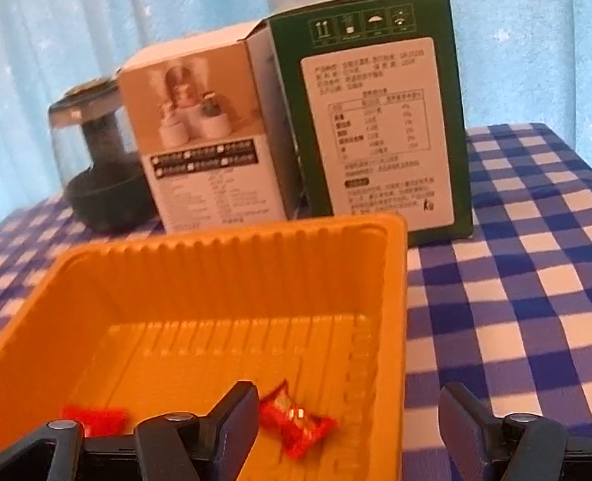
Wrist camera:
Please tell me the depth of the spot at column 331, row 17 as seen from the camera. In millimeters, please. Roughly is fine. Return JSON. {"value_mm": 338}
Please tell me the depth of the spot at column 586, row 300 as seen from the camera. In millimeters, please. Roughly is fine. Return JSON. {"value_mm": 316}
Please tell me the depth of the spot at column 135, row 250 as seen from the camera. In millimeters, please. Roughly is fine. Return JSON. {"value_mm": 382}
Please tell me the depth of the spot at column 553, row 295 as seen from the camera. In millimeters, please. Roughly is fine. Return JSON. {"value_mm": 329}
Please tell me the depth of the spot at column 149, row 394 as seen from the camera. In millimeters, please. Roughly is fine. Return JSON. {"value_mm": 341}
